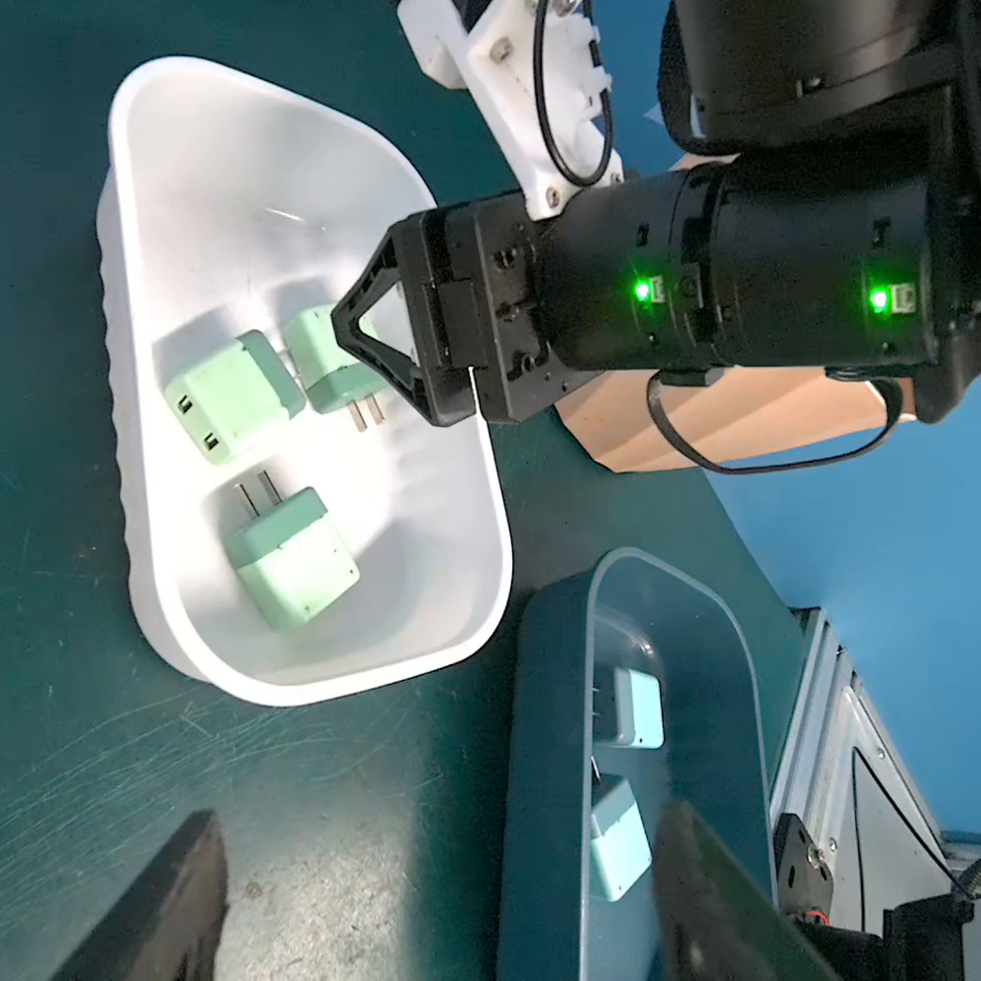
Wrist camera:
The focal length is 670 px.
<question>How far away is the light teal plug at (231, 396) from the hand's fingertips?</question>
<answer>21.2 cm</answer>
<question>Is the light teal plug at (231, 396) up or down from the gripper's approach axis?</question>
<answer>down</answer>
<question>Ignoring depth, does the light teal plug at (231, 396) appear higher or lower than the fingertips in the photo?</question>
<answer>higher</answer>
